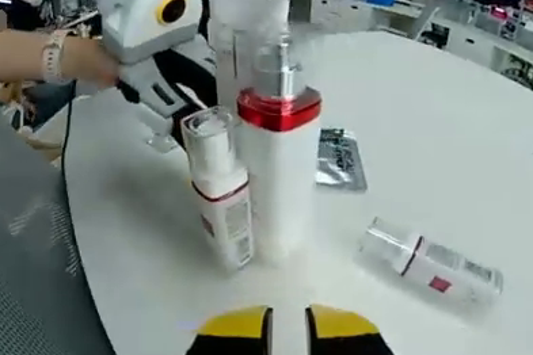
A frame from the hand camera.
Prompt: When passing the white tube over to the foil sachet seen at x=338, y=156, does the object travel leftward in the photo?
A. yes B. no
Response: B

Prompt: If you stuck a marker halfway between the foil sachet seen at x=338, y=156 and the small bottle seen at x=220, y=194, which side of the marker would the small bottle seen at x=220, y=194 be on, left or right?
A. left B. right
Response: A

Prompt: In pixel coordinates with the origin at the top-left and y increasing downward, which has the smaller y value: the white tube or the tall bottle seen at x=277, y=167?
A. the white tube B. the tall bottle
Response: A

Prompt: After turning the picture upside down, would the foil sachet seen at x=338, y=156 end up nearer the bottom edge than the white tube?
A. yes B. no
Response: B

